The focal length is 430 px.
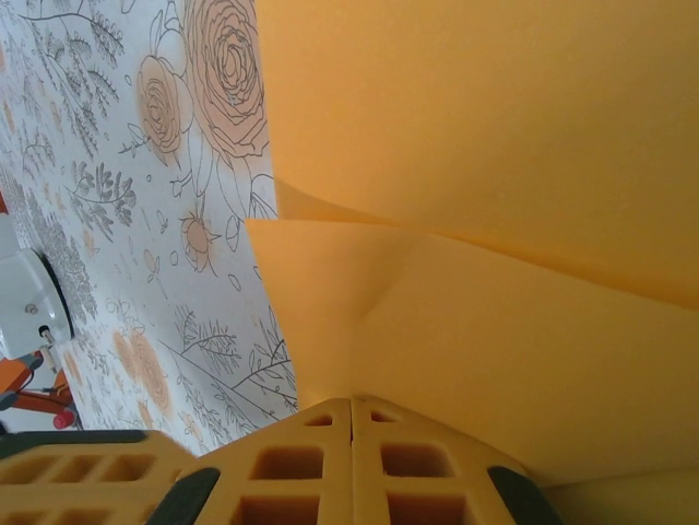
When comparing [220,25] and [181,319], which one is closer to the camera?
[220,25]

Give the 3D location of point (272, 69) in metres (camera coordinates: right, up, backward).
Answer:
(-0.015, 0.036, -0.080)

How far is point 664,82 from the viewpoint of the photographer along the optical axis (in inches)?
1.61

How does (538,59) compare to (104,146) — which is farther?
(104,146)

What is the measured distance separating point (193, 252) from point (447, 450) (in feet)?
0.31

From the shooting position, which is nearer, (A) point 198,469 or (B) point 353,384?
(A) point 198,469

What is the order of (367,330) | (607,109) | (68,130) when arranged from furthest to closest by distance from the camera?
(68,130), (367,330), (607,109)

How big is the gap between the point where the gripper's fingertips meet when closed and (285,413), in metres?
0.03

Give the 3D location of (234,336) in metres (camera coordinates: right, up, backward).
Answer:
(-0.035, -0.022, -0.129)

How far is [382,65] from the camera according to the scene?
62 millimetres

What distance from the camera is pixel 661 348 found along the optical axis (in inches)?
1.91

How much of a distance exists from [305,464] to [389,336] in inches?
1.03

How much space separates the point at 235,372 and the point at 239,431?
0.03m

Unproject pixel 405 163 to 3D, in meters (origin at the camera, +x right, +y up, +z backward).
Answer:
(0.008, 0.015, -0.065)

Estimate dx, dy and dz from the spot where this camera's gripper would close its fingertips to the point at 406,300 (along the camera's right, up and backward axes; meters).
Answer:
(0.009, 0.028, 0.020)

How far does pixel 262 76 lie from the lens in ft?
0.28

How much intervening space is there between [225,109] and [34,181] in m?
0.27

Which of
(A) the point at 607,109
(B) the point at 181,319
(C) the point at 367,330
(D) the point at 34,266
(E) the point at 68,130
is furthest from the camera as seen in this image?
(D) the point at 34,266

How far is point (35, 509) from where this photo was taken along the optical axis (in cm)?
8.4

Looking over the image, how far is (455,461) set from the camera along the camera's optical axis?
6.6cm

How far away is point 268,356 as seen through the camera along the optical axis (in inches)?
4.60

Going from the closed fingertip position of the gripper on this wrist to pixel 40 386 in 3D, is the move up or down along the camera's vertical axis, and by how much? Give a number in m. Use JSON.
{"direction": "down", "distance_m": 0.131}

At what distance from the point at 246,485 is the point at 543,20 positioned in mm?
69

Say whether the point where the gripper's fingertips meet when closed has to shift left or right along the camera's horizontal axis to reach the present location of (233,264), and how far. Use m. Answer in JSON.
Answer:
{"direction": "left", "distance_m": 0.032}

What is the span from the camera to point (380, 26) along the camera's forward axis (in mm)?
61

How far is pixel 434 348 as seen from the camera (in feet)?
0.23

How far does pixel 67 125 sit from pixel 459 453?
0.702ft
